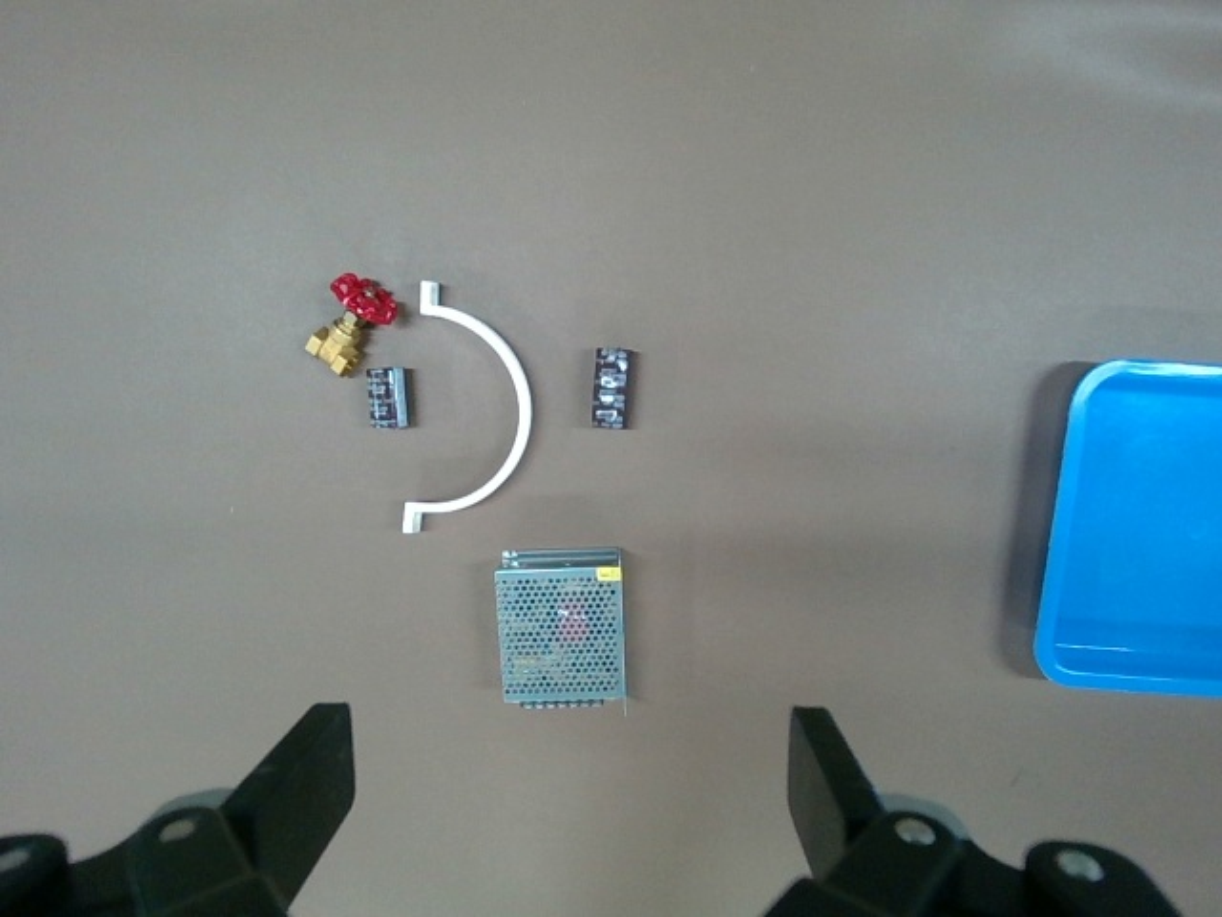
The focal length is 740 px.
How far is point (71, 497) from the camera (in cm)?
61.1
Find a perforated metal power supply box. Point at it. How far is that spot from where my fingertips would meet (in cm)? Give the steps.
Where the fingertips would meet: pixel (570, 746), depth ≈ 16.4 cm
Perforated metal power supply box: pixel (558, 593), depth ≈ 57.8 cm
Forward = object depth - fingertip depth = 57.8 - 16.4 = 41.4 cm
Right of the fingertips ≈ -3.5 cm
Down from the fingertips ≈ 3.6 cm
Distance = √(forward² + right² + down²) = √(41.4² + (-3.5)² + 3.6²) = 41.7 cm
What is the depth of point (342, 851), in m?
0.655
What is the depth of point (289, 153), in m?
0.571
